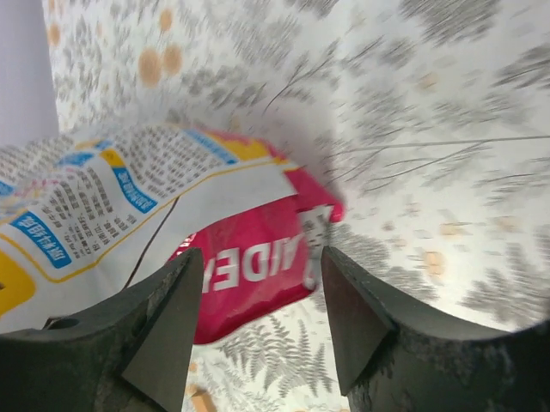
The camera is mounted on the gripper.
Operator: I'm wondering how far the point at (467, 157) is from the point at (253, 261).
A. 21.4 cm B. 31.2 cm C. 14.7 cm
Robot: C. 14.7 cm
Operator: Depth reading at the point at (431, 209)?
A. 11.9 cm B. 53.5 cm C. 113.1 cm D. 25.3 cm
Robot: D. 25.3 cm
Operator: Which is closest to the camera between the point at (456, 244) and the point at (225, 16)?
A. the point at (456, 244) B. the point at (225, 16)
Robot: A. the point at (456, 244)
